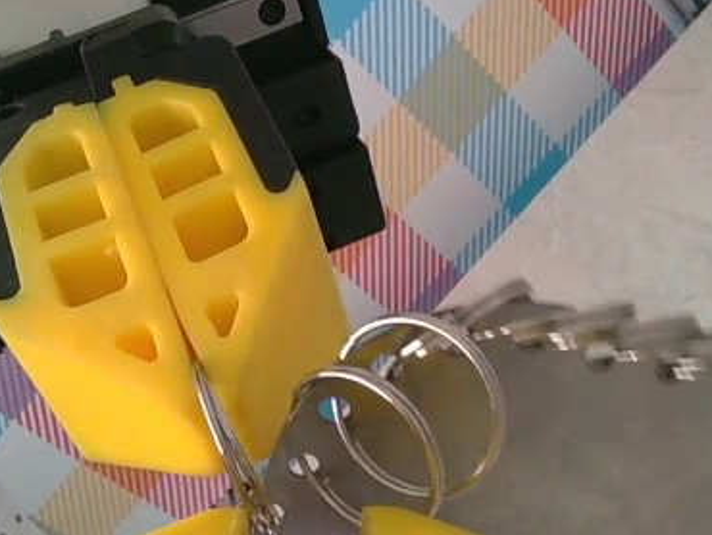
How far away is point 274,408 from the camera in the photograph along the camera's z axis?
0.105 meters

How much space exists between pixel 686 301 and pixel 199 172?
0.521 metres

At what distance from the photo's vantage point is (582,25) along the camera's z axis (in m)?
0.825

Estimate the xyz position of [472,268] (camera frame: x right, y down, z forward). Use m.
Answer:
(0.119, 0.001, 0.800)

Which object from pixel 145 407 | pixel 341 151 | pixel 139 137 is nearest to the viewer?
pixel 145 407

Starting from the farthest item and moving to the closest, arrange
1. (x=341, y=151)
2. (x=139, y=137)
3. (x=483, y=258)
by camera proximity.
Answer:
(x=483, y=258)
(x=341, y=151)
(x=139, y=137)

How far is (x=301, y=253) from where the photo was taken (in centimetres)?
11.1

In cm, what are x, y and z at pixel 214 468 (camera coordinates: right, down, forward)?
(-1.9, 2.7, 10.1)

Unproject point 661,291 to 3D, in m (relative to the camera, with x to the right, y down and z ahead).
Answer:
(0.229, 0.018, 0.590)

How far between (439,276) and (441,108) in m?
0.188

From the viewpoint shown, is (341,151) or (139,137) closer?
(139,137)

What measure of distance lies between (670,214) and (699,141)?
8.1 centimetres

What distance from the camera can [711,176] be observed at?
0.630 m

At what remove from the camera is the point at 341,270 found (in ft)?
2.731

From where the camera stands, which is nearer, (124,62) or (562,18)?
(124,62)

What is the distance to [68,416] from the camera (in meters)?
0.111

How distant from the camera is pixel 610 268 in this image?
0.647 metres

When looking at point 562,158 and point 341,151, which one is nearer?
point 341,151

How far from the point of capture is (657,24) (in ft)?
2.791

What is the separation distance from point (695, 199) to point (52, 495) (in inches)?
27.93

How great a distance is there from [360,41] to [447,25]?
0.093 m

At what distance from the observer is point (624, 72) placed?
85.7 cm

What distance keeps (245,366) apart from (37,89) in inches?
3.00
